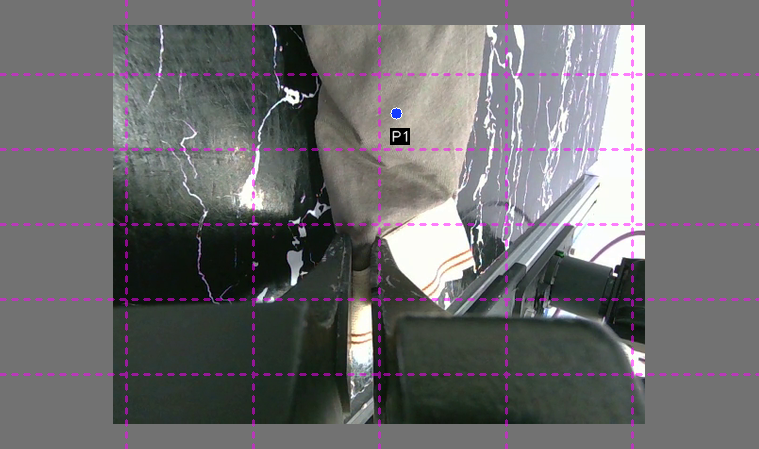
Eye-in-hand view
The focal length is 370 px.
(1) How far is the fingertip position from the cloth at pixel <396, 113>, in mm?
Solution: 55 mm
